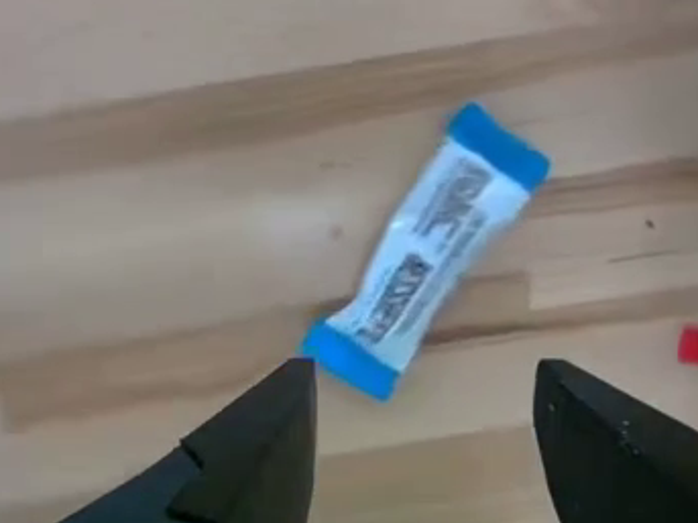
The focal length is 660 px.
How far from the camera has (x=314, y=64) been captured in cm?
19.8

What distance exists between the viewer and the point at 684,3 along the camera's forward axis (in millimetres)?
192

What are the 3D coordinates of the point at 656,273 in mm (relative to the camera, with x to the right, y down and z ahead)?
(103, 4, 217)

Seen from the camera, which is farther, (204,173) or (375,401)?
(375,401)

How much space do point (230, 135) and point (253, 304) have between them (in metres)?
0.055

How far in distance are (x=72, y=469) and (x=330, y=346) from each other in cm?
11.0

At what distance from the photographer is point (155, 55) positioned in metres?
0.198

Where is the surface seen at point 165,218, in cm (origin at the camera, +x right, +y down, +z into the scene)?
(-5.7, -1.3, 21.3)

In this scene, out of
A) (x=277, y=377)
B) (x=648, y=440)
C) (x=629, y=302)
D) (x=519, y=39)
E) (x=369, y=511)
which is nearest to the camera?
(x=648, y=440)

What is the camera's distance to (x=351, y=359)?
21.2 cm

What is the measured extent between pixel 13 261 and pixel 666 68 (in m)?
0.212

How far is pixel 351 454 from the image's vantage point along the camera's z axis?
0.240m

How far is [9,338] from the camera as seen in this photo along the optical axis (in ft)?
0.741

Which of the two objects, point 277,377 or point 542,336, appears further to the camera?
point 542,336

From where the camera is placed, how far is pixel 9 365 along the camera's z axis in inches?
9.01

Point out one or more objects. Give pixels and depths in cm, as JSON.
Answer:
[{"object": "blue-and-white candy", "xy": [426, 273], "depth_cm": 20.4}]

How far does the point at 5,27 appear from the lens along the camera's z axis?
0.642 ft
